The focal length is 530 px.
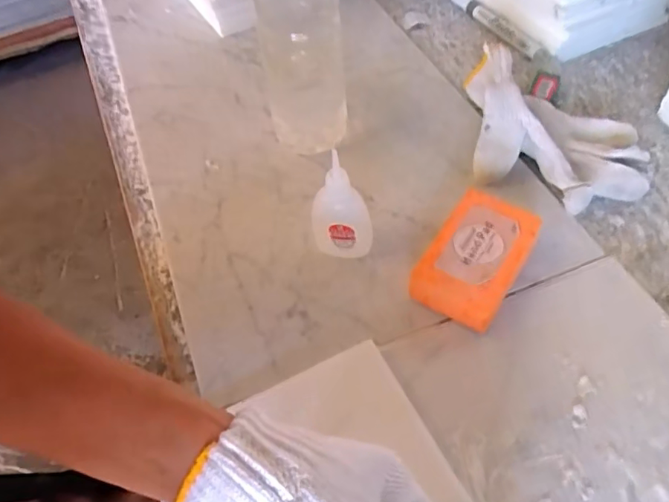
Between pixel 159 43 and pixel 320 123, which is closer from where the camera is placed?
pixel 320 123

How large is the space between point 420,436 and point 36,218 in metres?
1.664

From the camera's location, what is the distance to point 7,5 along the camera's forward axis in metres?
1.957

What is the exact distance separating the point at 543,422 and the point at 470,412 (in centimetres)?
4.3

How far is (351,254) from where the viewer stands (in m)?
0.396

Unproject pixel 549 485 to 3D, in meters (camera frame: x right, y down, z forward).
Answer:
(0.120, 0.131, 0.298)

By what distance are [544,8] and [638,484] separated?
428mm

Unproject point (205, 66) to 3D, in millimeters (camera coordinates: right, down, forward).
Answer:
(-141, -201, 581)

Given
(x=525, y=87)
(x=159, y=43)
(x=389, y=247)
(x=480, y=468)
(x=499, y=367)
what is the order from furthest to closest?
1. (x=159, y=43)
2. (x=525, y=87)
3. (x=389, y=247)
4. (x=499, y=367)
5. (x=480, y=468)

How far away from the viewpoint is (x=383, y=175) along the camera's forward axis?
45.4cm

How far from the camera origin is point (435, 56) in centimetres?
56.9

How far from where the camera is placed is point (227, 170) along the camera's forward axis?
0.469m

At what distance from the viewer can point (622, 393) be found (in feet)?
1.069

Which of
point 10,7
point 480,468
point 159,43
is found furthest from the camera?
point 10,7

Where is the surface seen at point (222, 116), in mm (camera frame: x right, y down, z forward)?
(-109, -132, 521)

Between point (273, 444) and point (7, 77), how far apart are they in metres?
2.413

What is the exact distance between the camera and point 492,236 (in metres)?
0.368

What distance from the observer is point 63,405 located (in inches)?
9.57

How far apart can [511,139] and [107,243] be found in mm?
1398

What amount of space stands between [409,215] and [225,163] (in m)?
0.170

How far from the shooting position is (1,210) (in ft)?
5.696

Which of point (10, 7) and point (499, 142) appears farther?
point (10, 7)

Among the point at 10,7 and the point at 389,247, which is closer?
the point at 389,247
